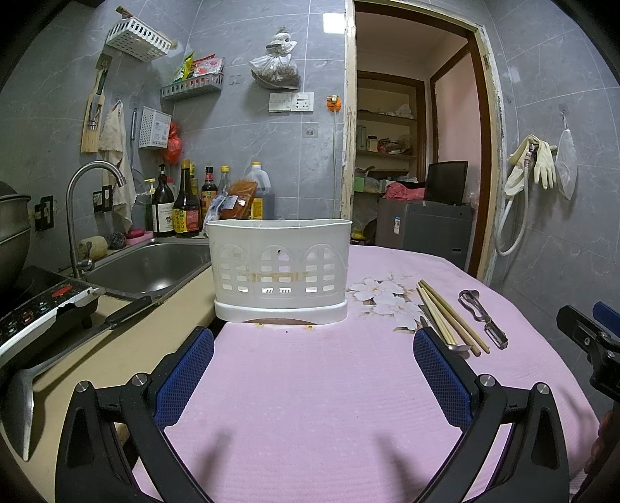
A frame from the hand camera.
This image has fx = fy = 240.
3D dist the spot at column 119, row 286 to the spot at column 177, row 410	65.8 centimeters.
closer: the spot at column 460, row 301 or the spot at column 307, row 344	The spot at column 307, row 344.
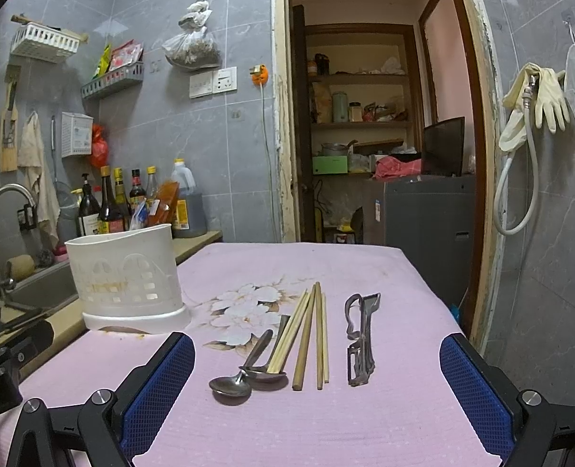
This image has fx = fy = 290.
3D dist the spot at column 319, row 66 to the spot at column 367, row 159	82.5 centimeters.
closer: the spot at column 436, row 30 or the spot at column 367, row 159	The spot at column 436, row 30.
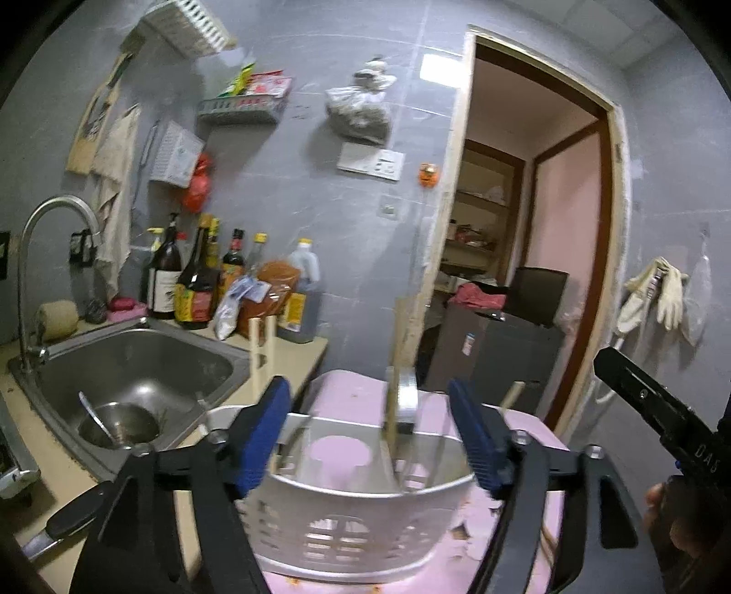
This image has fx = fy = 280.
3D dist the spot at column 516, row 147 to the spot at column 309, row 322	217.2 centimeters.
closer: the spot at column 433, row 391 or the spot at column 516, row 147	The spot at column 433, row 391.
